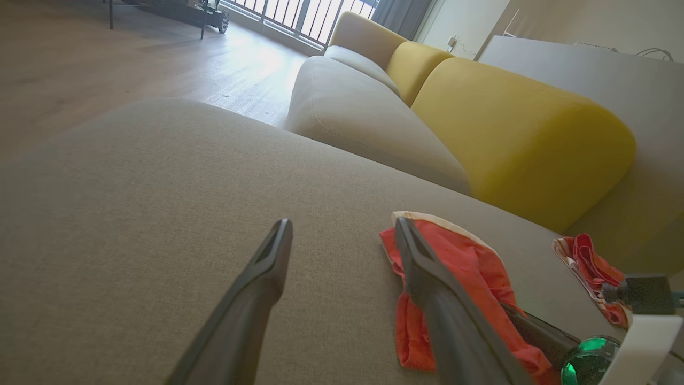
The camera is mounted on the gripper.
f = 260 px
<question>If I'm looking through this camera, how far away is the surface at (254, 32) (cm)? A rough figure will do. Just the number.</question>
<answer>328</answer>
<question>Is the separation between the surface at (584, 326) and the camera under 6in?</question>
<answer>no</answer>
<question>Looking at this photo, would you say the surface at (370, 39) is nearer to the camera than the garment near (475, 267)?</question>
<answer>no</answer>
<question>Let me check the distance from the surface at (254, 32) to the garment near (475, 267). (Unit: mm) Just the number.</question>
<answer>3978</answer>
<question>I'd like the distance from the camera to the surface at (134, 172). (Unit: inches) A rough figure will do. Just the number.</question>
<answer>9</answer>
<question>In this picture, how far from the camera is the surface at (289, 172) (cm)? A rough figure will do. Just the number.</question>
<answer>33</answer>
